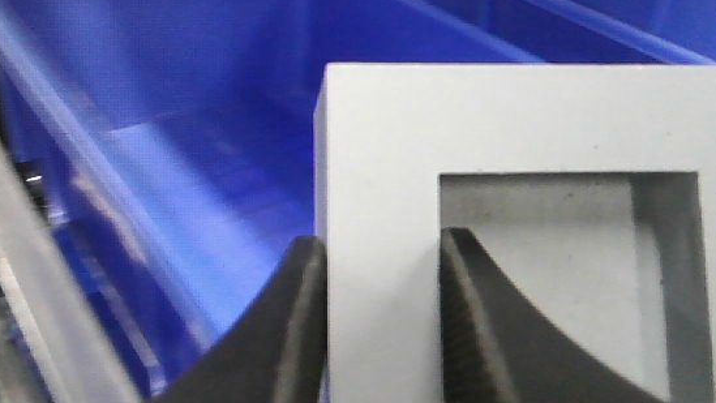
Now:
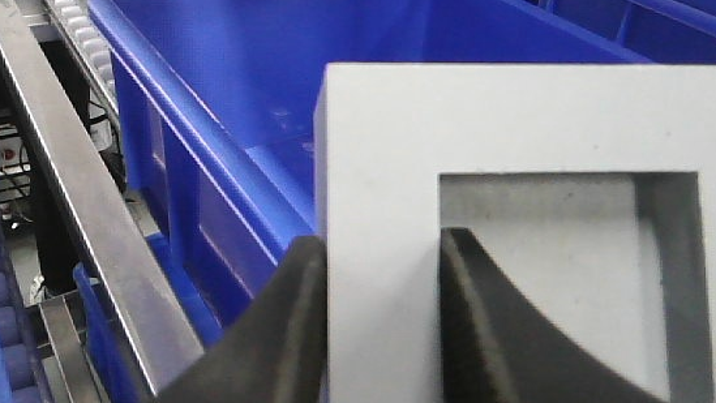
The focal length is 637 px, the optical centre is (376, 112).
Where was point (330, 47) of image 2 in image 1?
[215, 30]
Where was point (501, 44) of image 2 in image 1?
[371, 24]
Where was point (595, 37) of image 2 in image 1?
[444, 14]
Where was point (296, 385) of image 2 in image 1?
on the gripper
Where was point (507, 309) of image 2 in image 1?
on the gripper
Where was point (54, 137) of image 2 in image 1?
out of view
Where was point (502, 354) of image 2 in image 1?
on the gripper
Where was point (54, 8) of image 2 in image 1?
out of view
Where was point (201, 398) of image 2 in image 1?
on the gripper
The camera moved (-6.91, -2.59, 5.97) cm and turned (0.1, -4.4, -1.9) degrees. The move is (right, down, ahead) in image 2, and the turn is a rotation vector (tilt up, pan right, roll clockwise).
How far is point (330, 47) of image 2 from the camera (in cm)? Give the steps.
Same point in image 1: (215, 30)
Lens distortion: small
Corrected for the turn = (215, 30) rotated by (-0.1, 4.4, 1.9) degrees = (269, 28)
Parallax in x = 269 - 330 = -61 px
Pixels from centre = 269 - 376 = -107 px
Depth = (focal length · move right - pixels from centre · move ahead) / parallax = (637 · (-6.91) - (-107) · 5.97) / (-61) = (-4401.67 - (-638.79)) / (-61) = -3762.88 / (-61) = 61.7 cm
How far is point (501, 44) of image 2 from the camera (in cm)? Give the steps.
Same point in image 1: (371, 24)
Lens distortion: small
Corrected for the turn = (371, 24) rotated by (-0.1, 4.4, 1.9) degrees = (423, 26)
Parallax in x = 423 - 501 = -78 px
Pixels from centre = 423 - 376 = 47 px
Depth = (focal length · move right - pixels from centre · move ahead) / parallax = (637 · (-6.91) - 47 · 5.97) / (-78) = (-4401.67 - 280.59) / (-78) = -4682.26 / (-78) = 60.0 cm
